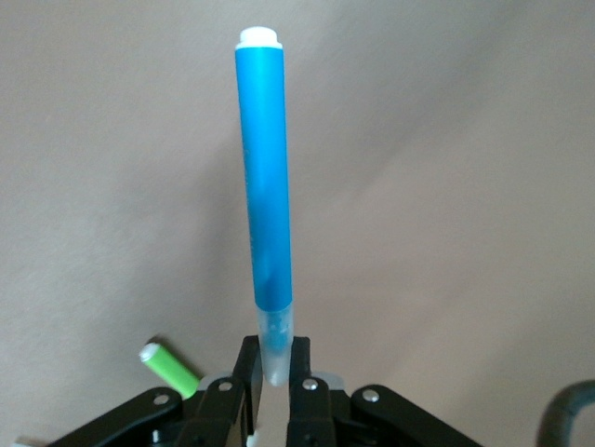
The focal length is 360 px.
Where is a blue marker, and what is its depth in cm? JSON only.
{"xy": [258, 51], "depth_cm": 10.3}
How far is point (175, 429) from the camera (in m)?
0.105
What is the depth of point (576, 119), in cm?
27.8
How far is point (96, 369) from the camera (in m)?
0.279
